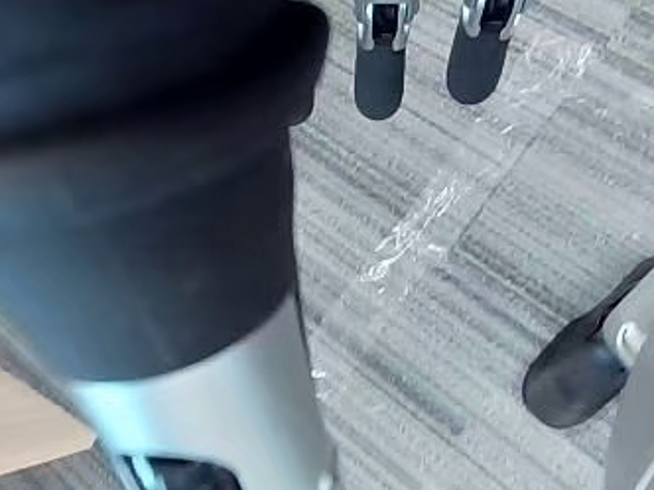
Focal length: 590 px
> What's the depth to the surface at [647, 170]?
Depth: 55.5 cm.
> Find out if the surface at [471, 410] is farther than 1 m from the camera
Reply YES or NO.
NO
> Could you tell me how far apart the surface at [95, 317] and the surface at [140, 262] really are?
They're about 0.7 cm apart.
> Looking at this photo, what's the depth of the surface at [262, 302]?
It's about 5.8 cm away.
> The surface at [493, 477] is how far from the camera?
It's roughly 55.8 cm from the lens.
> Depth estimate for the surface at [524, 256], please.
Its depth is about 57.2 cm.
